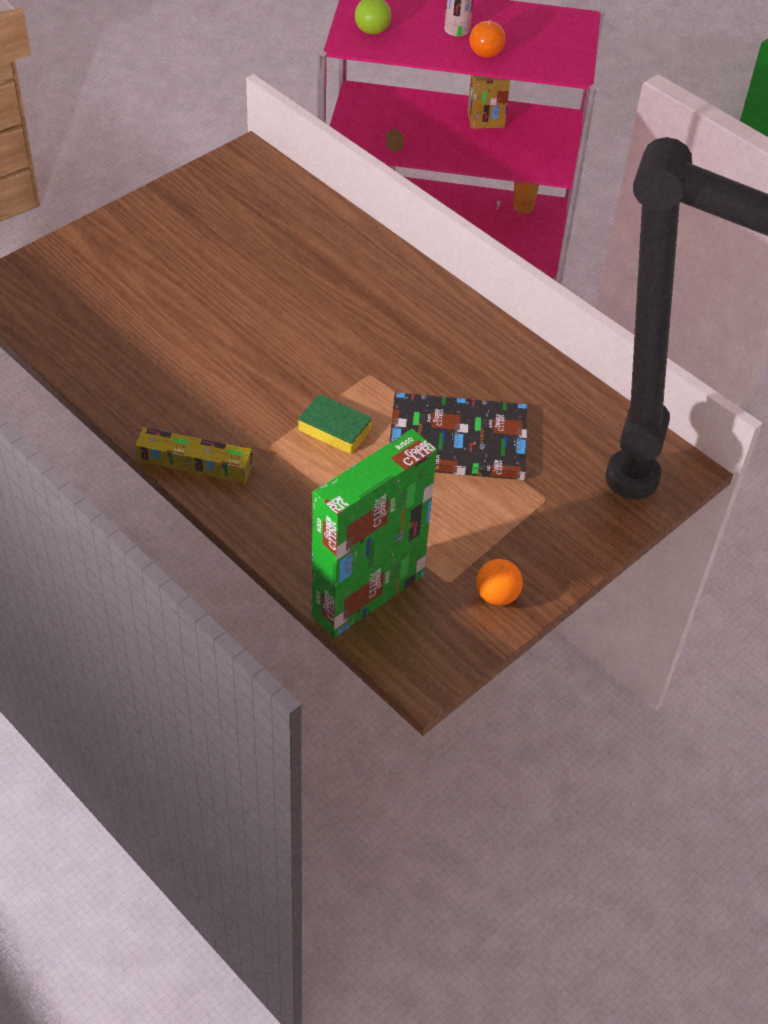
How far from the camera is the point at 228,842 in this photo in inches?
90.24

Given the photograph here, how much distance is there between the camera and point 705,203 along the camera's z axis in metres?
2.04

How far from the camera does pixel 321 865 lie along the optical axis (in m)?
2.87

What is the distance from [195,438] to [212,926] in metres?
0.91

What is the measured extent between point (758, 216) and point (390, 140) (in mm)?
1260

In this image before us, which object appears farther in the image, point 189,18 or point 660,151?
point 189,18

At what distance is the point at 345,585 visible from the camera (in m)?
2.20

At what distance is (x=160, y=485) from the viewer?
97.30 inches

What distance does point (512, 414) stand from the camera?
258.2 cm

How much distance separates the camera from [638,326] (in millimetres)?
2237

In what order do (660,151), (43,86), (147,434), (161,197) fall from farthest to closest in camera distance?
1. (43,86)
2. (161,197)
3. (147,434)
4. (660,151)

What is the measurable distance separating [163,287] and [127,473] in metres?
0.81

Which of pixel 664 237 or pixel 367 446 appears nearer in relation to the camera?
pixel 664 237

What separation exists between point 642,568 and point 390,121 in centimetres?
114.1

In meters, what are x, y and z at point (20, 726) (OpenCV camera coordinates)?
(-0.750, 0.443, 2.991)

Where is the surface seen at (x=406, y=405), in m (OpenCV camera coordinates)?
(0.040, -0.190, 2.585)

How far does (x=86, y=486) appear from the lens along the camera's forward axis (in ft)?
11.38
